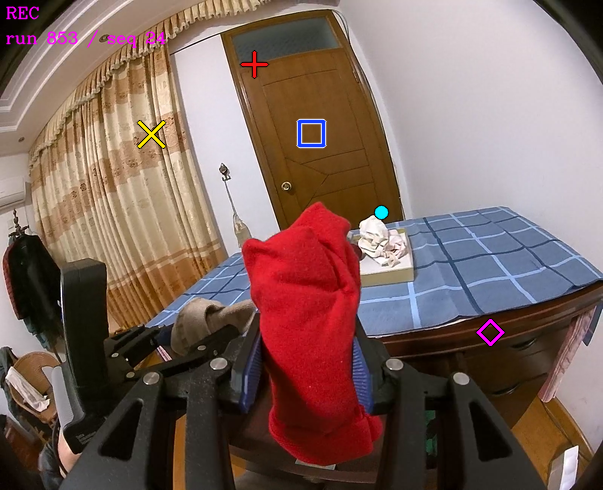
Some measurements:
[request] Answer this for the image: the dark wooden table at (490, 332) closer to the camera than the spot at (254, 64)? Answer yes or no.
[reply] yes
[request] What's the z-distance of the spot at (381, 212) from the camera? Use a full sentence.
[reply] Along the camera's viewing axis, the spot at (381, 212) is 158 centimeters out.
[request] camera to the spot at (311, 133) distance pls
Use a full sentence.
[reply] In camera coordinates, the spot at (311, 133) has a depth of 138 centimeters.
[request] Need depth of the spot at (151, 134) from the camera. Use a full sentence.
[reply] From the look of it, the spot at (151, 134) is 119 centimeters from the camera.
